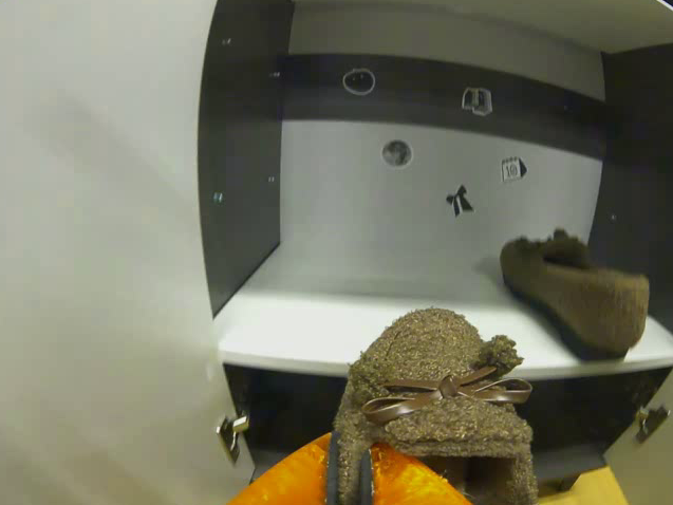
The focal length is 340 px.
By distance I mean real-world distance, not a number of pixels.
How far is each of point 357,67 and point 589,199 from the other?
40.1cm

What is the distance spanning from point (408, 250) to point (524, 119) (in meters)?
0.277

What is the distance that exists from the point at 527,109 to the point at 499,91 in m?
0.050

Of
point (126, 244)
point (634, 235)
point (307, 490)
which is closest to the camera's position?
point (307, 490)

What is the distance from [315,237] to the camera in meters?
0.466

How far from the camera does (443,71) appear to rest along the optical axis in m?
0.381

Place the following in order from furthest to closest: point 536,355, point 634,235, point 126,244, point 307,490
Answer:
point 634,235 → point 536,355 → point 126,244 → point 307,490

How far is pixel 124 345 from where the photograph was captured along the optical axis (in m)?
0.149

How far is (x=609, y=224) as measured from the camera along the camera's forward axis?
14.50 inches

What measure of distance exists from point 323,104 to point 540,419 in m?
0.560

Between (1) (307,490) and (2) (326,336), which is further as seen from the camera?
(2) (326,336)

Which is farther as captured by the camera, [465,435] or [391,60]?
[391,60]

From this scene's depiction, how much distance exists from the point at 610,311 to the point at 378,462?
213 mm

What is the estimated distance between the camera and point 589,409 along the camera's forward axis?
1.007 feet

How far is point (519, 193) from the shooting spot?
1.383 ft

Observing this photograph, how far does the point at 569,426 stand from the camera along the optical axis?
31.5 centimetres

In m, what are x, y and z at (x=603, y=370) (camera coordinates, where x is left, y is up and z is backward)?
(-0.221, -0.104, -0.198)

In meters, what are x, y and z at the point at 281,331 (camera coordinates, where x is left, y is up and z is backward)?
(0.045, -0.071, -0.263)

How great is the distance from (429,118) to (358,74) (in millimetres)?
116

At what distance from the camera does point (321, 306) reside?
308mm

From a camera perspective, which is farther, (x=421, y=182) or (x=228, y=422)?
(x=421, y=182)

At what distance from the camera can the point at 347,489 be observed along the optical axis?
0.266 feet

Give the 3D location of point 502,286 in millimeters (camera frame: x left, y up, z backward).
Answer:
(-200, -44, -371)
